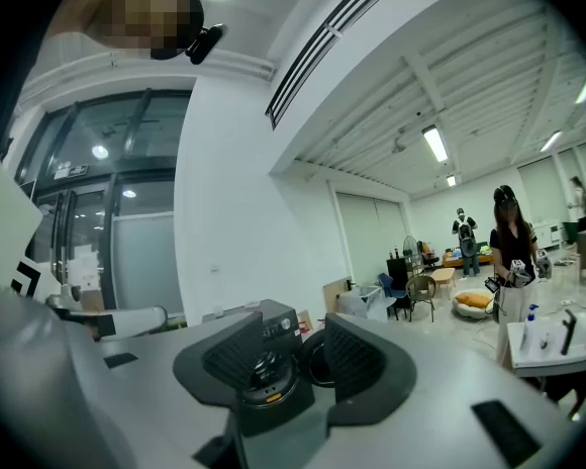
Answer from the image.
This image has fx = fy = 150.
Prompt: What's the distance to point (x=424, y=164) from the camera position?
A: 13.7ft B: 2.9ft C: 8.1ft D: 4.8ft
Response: C

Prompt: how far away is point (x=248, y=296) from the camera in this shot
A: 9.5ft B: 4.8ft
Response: B

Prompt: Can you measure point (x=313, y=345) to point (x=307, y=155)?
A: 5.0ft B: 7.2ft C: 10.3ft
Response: B

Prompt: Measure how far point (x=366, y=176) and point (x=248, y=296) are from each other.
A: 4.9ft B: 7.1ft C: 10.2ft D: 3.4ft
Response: C

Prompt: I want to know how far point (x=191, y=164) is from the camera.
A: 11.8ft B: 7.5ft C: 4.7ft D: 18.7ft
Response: C

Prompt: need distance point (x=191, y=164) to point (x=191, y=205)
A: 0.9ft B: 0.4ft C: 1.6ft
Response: C

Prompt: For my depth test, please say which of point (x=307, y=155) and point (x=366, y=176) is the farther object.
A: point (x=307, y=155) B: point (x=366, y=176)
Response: B

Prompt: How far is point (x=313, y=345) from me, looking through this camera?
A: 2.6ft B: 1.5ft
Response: A

